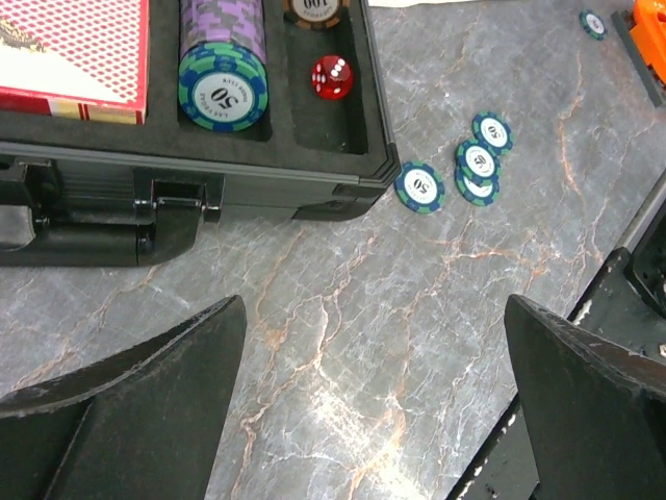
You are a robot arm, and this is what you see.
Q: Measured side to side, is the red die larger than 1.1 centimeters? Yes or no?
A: yes
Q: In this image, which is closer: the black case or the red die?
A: black case
